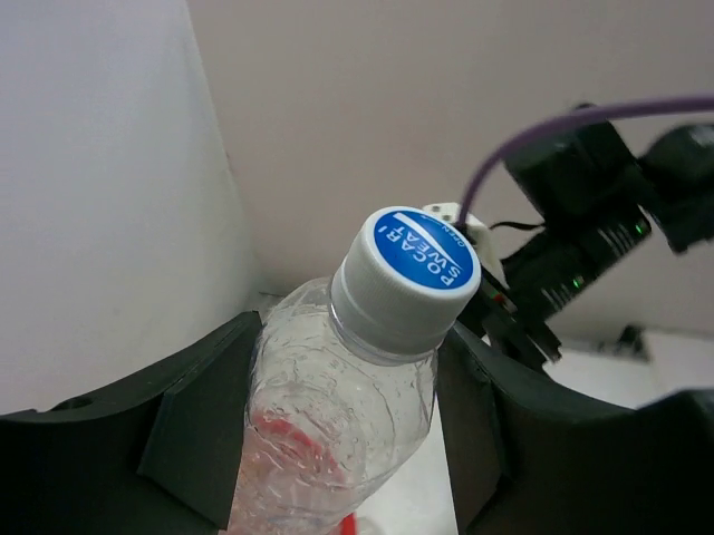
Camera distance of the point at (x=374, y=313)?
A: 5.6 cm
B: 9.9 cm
B: 9.9 cm
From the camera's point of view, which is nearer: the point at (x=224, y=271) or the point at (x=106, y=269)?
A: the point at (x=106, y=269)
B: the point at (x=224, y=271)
A: the point at (x=106, y=269)
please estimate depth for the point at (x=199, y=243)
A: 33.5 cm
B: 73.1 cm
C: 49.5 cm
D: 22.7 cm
B: 73.1 cm
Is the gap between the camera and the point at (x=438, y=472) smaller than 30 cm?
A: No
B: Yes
A: No
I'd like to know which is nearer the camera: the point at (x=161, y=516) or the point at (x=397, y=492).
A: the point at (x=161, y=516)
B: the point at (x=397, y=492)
A: the point at (x=161, y=516)
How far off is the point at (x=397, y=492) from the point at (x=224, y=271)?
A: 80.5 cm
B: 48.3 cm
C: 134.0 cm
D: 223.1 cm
B: 48.3 cm
